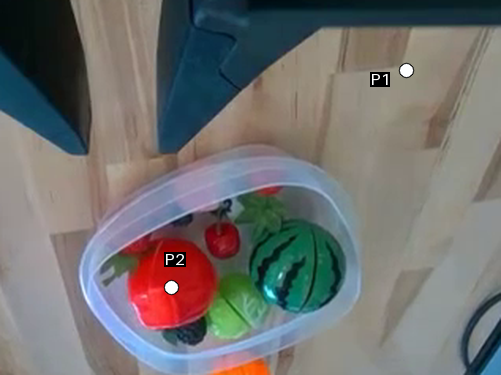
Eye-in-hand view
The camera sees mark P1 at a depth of 30.8 cm.
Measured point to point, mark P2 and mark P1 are 18.2 cm apart.
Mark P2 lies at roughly 29.7 cm from the camera.
